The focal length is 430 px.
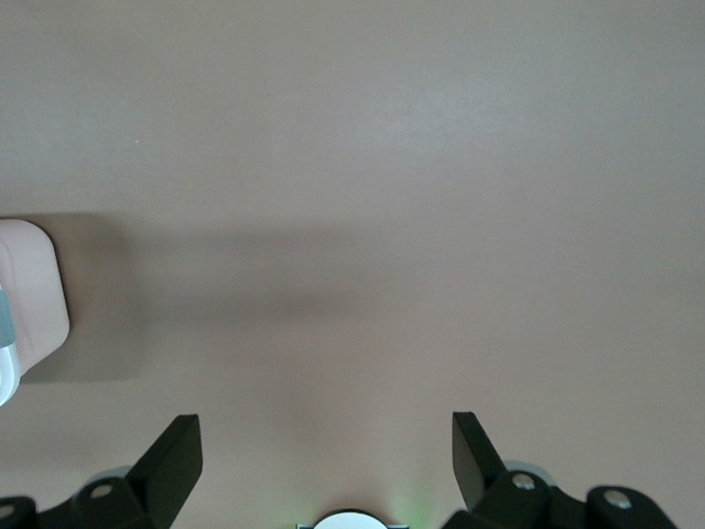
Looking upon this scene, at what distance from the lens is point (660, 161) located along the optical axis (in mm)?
549

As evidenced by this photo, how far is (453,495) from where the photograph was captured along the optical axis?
67.6cm

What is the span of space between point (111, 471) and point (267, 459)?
26.0 cm

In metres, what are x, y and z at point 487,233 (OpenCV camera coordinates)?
(0.180, -0.045, 0.579)

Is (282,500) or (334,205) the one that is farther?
(282,500)

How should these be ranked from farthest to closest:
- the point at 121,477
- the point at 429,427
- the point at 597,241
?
the point at 429,427
the point at 597,241
the point at 121,477

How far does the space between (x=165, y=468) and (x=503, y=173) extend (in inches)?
21.10

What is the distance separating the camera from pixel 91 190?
584 mm

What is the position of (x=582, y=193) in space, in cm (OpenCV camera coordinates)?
(30.1, -9.7, 56.2)

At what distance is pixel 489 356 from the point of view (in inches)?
24.38

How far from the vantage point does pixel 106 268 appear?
0.609 m

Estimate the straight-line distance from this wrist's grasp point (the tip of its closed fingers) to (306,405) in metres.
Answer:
0.511

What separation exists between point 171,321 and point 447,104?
1.609 feet

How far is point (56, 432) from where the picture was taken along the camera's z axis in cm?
67.5

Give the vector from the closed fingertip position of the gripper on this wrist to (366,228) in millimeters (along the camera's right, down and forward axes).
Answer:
(26, -111, 419)

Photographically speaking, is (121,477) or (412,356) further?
(412,356)

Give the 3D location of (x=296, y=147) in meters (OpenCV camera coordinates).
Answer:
(-0.077, -0.157, 0.562)

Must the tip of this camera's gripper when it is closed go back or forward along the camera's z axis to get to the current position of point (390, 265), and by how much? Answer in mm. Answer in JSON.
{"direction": "forward", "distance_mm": 430}

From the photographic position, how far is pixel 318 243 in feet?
1.935

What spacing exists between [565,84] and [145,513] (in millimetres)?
609

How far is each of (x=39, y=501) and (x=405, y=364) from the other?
657 mm

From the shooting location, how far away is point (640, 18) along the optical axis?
1.680 feet

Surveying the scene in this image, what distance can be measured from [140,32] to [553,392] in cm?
75.2

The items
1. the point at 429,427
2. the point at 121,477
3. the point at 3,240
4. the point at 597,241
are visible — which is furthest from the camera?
the point at 429,427

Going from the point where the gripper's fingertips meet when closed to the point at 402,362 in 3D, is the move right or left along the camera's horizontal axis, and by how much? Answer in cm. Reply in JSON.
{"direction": "right", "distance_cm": 8.0}

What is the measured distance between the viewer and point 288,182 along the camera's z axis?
0.573 metres

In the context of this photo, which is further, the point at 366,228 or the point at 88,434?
the point at 88,434
